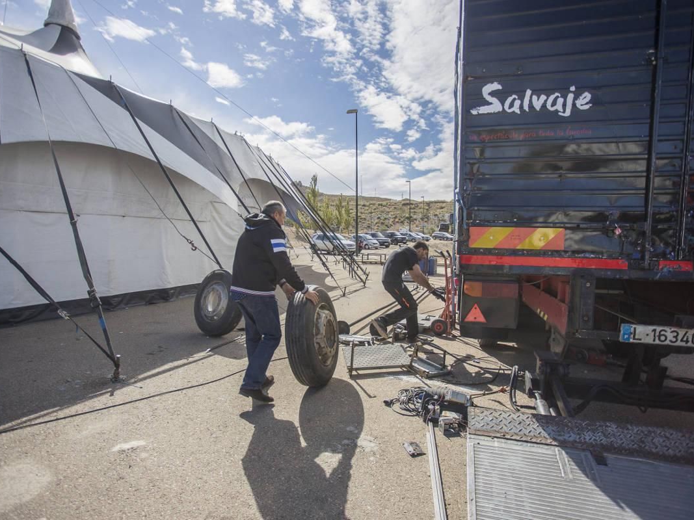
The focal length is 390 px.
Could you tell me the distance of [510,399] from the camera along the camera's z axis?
11.9ft

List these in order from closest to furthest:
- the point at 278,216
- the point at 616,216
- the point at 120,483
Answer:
the point at 120,483, the point at 616,216, the point at 278,216

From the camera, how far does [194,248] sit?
286 inches

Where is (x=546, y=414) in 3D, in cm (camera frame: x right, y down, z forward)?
(148, 115, 292)

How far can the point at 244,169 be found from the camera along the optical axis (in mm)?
11768

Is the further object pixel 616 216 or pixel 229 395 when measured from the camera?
pixel 229 395

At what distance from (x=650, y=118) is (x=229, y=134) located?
11249 mm

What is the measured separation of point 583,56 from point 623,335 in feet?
7.06

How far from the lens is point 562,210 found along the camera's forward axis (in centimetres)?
311

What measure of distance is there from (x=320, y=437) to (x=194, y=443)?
98 cm

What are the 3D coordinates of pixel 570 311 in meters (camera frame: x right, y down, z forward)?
(1.79, 0.41, 3.14)

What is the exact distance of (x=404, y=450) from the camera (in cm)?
294

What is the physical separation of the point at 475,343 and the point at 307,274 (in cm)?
994

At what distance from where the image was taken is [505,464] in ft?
7.53

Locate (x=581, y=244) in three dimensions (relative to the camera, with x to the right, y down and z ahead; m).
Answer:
(1.82, -0.12, 3.06)

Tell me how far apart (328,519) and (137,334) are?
524 centimetres

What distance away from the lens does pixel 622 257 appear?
9.70ft

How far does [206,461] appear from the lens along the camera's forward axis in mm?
2782

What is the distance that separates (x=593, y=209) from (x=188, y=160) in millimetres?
8468

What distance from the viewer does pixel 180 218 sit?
386 inches

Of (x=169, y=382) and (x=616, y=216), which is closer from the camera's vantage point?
(x=616, y=216)

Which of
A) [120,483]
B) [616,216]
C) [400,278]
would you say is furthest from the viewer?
[400,278]

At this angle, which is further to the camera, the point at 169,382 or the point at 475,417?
the point at 169,382
